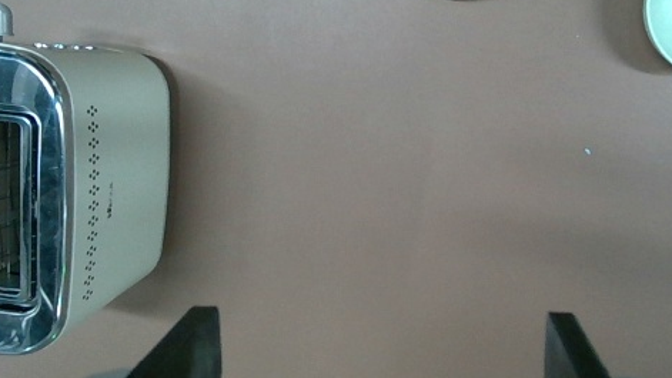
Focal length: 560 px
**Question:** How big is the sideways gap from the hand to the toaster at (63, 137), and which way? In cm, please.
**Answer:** 26.2 left

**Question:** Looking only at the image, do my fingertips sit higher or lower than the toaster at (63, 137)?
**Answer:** lower

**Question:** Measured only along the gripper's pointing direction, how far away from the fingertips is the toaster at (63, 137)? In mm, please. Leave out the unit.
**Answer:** 260

